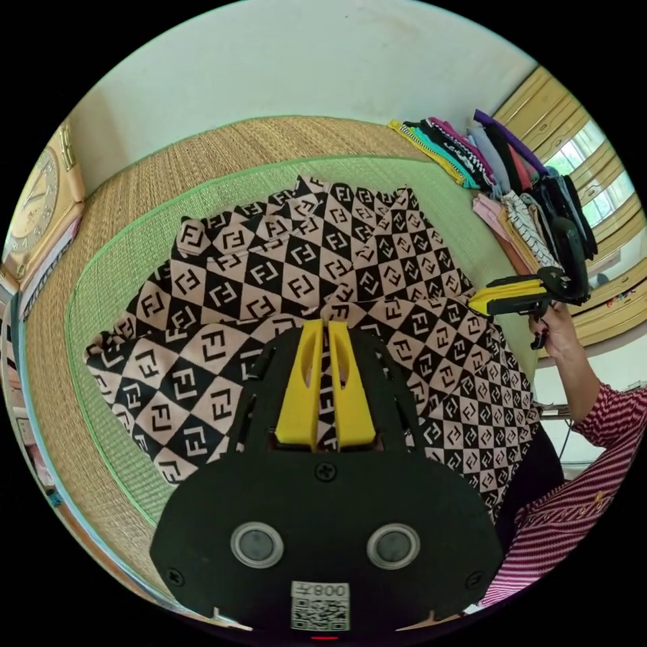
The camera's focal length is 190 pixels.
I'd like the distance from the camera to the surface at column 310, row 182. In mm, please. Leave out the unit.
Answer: 235
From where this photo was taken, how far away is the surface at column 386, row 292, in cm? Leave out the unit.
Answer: 25
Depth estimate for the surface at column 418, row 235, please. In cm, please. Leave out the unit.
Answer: 29
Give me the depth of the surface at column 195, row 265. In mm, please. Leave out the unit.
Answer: 184
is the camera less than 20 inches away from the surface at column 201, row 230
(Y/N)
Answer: Y
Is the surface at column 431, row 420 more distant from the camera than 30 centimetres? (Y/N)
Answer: N
